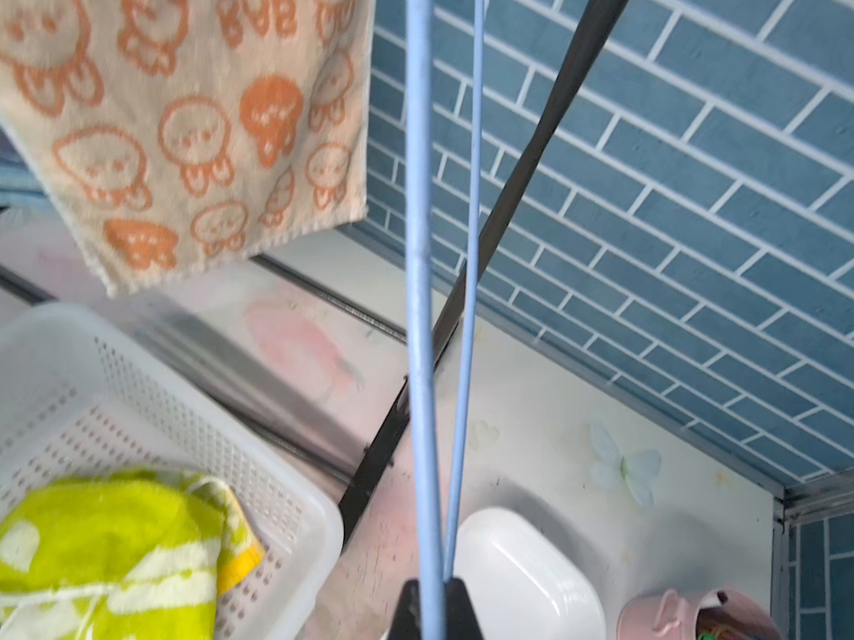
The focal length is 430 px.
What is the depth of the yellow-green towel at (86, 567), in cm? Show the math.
Real span ≈ 19.4 cm
Opposite edges: (0, 525), (213, 630)
Span in pixels = √((213 − 0)² + (630 − 525)²) = 237 px
Depth = focal length × real span / span in pixels = 430 × 19.4 / 237 = 35.2 cm
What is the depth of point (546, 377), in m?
0.608
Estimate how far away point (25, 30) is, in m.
0.204
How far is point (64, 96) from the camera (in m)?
0.234
